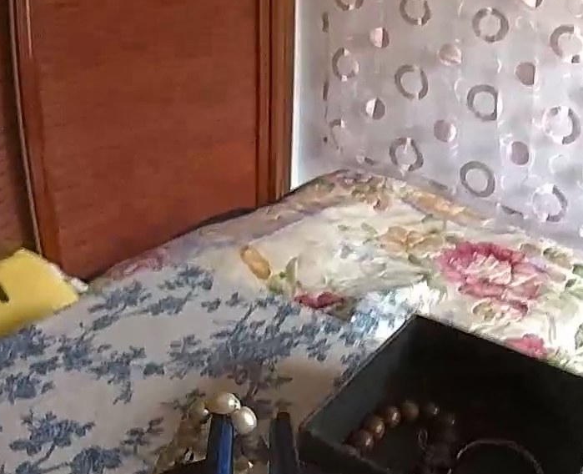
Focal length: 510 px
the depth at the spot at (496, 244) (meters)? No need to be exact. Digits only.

1.3

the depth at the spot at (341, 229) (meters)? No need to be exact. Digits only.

1.2

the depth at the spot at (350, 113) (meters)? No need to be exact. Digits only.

2.3

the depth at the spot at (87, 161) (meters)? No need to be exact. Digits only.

1.0

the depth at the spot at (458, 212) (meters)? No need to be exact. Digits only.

1.4

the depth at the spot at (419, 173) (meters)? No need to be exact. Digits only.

2.2

